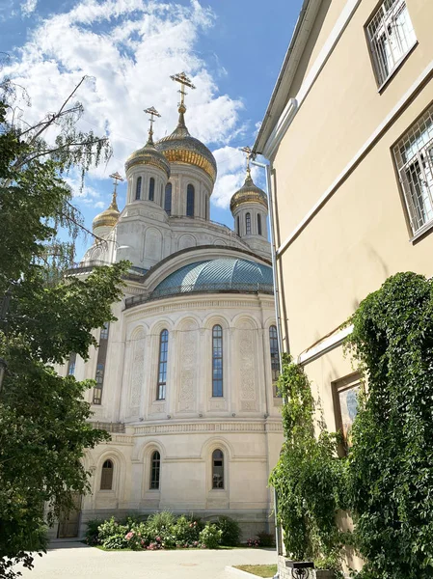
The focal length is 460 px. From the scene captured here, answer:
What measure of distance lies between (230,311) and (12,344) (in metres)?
15.4

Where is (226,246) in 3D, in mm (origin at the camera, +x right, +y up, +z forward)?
(585, 2605, 28094)

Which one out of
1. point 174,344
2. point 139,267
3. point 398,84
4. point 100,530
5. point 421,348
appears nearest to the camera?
point 421,348

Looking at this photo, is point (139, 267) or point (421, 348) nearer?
point (421, 348)

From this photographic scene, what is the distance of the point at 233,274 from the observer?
22.8 meters

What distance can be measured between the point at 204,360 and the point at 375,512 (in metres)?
15.0

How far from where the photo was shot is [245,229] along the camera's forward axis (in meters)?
36.6

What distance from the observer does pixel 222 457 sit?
1934 centimetres

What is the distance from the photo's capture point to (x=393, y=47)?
7.17 meters

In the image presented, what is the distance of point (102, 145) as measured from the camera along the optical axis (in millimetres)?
8555

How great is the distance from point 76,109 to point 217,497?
51.2 feet

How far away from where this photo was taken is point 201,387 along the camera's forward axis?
20.2 metres

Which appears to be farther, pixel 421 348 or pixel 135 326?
pixel 135 326

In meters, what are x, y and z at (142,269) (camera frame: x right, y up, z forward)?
(-4.33, 1.15, 27.02)

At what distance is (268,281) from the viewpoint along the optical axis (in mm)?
22969

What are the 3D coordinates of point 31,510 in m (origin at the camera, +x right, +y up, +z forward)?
(-2.32, -2.78, 5.81)

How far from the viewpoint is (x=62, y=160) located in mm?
8242

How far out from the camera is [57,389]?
7.38 meters

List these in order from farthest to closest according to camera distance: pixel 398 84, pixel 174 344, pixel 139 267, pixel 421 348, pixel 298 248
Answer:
pixel 139 267 → pixel 174 344 → pixel 298 248 → pixel 398 84 → pixel 421 348

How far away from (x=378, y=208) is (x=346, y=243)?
3.16ft

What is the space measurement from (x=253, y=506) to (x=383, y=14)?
1688 centimetres

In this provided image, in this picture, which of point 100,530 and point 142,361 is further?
point 142,361

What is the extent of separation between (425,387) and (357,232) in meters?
2.99
